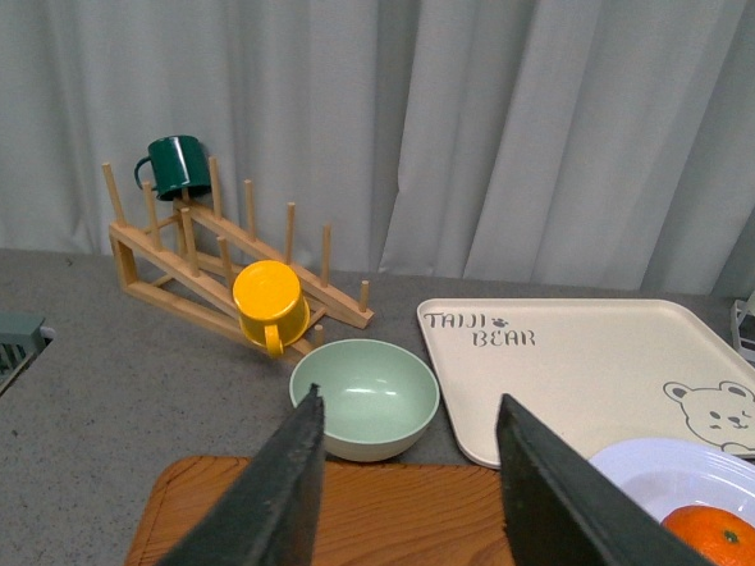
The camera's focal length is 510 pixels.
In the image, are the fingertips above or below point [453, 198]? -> Below
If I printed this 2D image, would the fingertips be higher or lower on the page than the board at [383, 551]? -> Higher
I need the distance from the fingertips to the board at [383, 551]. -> Approx. 31.6 cm
